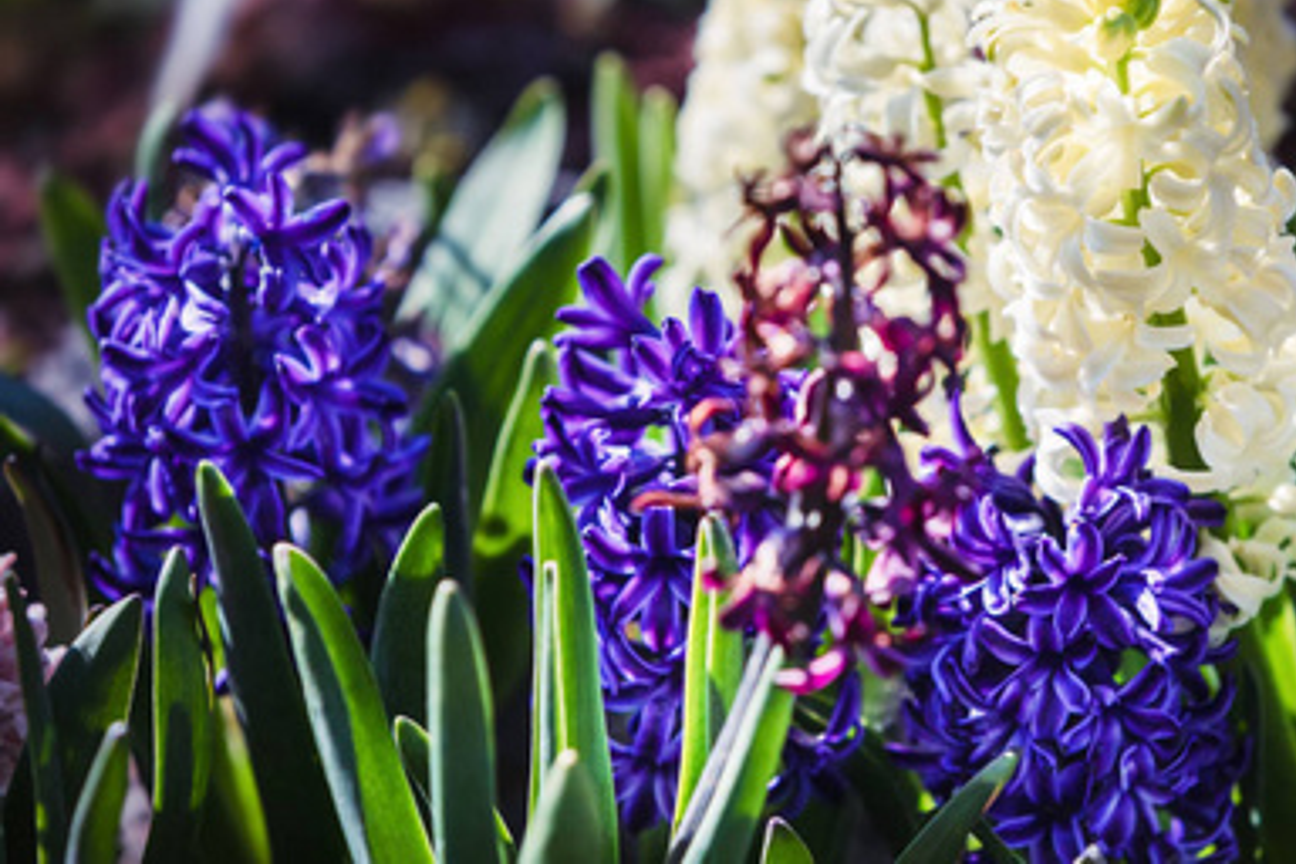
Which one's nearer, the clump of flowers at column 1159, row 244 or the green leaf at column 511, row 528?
That's the clump of flowers.
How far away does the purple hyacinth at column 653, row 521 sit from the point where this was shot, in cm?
The camera is 54.2 cm from the purple hyacinth at column 653, row 521.
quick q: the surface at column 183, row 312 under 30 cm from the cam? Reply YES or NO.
NO
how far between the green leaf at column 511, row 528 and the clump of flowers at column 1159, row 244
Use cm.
Estimated: 19.5 cm.
